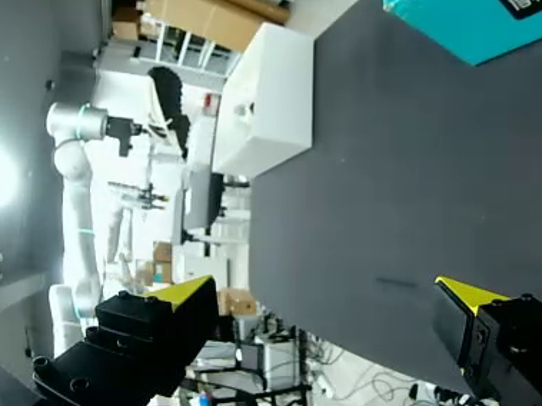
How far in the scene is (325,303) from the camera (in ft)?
1.835

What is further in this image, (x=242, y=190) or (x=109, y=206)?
(x=242, y=190)

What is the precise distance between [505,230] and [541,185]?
0.064 m

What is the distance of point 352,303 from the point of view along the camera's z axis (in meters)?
0.485

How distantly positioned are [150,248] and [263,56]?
4250 millimetres

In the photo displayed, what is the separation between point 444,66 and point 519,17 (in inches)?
6.11

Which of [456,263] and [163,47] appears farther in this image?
[163,47]

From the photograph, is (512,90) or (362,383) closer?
(512,90)

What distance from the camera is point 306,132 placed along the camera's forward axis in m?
0.654

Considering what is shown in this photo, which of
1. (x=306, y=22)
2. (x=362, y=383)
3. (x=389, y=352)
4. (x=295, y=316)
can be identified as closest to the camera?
(x=389, y=352)

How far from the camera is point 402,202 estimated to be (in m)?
0.399

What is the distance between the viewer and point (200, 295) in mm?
104

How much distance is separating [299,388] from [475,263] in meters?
2.070

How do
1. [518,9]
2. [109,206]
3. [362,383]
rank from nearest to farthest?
1. [518,9]
2. [362,383]
3. [109,206]

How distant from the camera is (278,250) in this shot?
77.8 cm

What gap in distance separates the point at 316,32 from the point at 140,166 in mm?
3343

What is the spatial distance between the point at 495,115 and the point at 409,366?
13.91 inches

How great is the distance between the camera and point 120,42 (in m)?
4.377

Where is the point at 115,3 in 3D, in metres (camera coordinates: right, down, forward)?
(-2.784, -3.131, 3.743)

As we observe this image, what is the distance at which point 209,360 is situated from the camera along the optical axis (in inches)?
86.55

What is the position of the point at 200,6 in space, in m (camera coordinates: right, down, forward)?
(-0.901, -2.184, 2.872)

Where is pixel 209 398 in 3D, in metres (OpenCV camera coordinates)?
(-0.469, 1.307, 1.709)

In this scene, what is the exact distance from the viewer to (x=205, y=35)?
3395 mm
